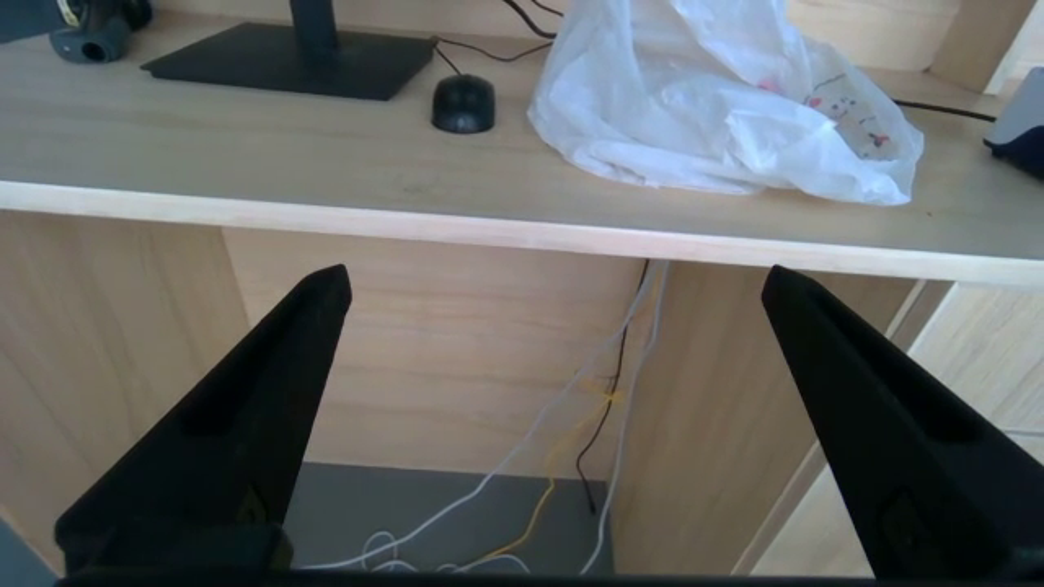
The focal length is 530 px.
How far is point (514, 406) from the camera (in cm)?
104.8
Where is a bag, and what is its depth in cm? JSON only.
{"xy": [694, 98], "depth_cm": 31.2}
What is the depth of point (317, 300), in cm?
11.2
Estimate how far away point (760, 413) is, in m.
0.537
